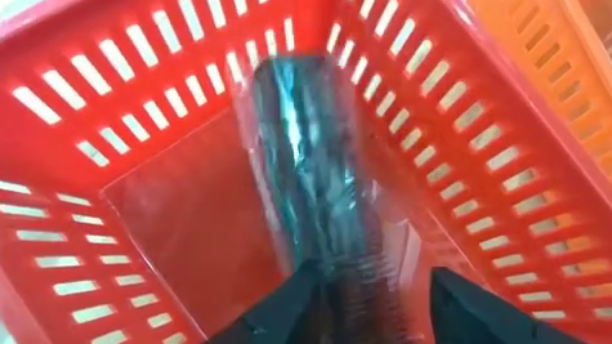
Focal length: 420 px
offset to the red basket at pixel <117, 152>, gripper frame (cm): left 7.6, up 3.2, forward 2.8
